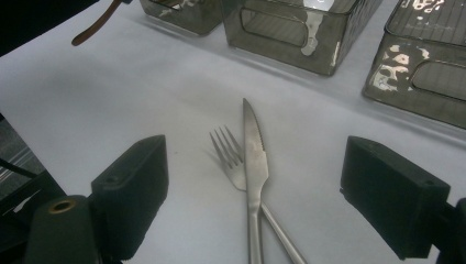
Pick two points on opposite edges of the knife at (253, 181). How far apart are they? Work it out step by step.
Real size ≈ 1.6 cm
Edge pixels: (247, 181), (265, 181)
Apparent size = 265 - 247 = 18 px
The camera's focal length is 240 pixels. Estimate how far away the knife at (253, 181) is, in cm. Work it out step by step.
Distance = focal length * real size / apparent size = 240 * 1.6 / 18 = 21.3 cm
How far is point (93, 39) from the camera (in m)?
0.40
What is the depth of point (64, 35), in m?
0.42
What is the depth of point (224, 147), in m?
0.24
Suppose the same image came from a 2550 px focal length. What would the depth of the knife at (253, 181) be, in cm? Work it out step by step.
Distance = focal length * real size / apparent size = 2550 * 1.6 / 18 = 226.7 cm
